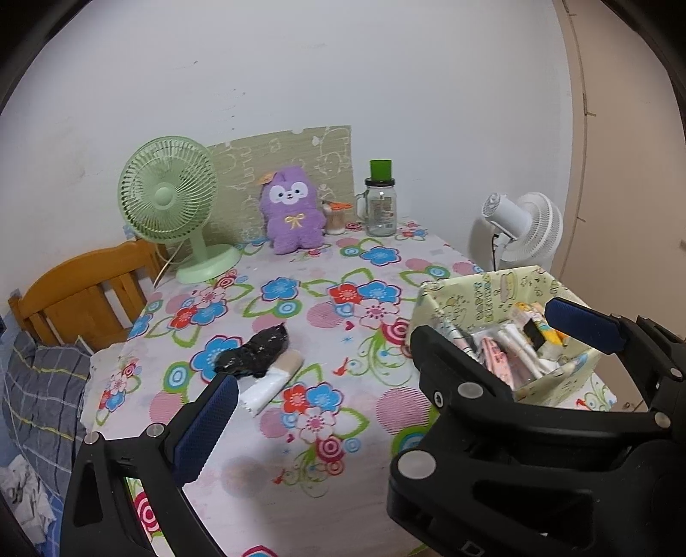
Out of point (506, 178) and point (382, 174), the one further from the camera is point (506, 178).
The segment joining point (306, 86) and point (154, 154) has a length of 409 mm.
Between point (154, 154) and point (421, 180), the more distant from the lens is point (421, 180).
